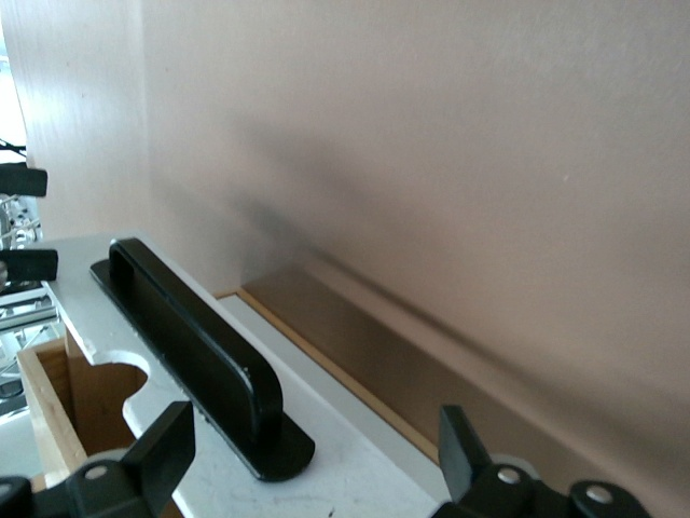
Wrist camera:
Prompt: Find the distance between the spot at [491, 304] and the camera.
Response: roughly 25.7 centimeters

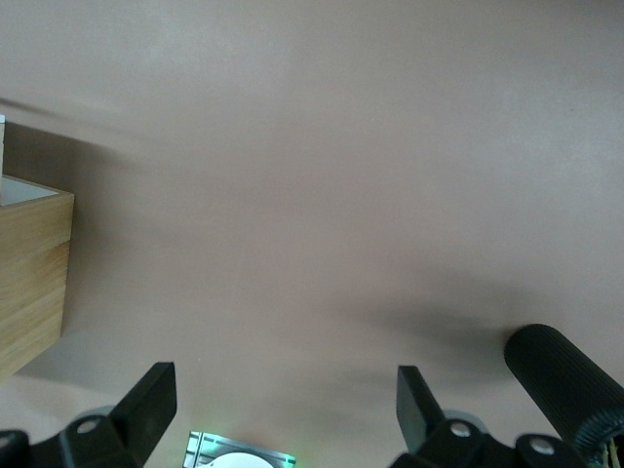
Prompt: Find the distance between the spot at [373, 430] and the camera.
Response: roughly 65.3 centimeters

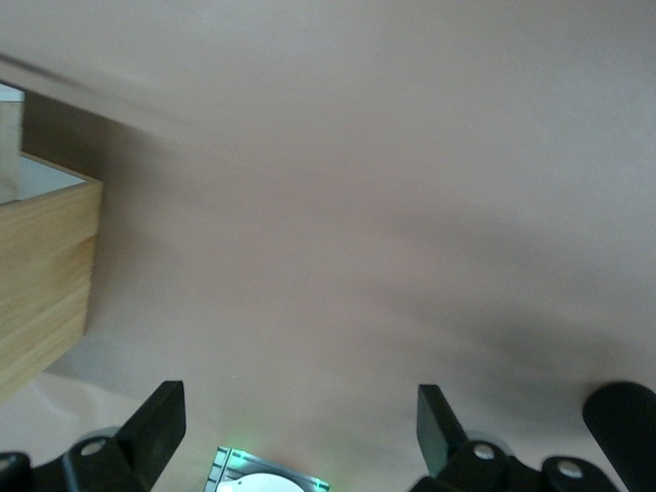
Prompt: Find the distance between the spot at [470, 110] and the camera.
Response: roughly 42.7 centimeters

